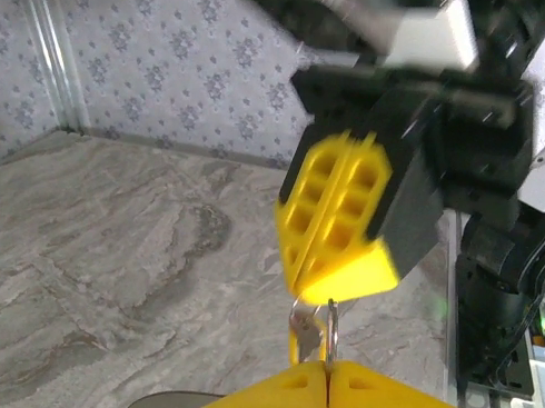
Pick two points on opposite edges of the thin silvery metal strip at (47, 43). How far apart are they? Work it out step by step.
Physical size ≈ 5.5 cm
Opposite edges: (36, 47), (68, 38)
Apparent size = sqrt((68 - 36)^2 + (47 - 38)^2) = 33 px
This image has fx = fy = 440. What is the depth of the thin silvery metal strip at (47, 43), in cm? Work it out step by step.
Depth = focal length * physical size / apparent size = 440 * 5.5 / 33 = 73.3 cm
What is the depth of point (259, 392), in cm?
7.6
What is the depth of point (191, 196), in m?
0.648
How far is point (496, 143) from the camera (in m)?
0.167
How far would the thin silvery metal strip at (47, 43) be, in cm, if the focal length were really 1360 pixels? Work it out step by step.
Depth = focal length * physical size / apparent size = 1360 * 5.5 / 33 = 226.7 cm
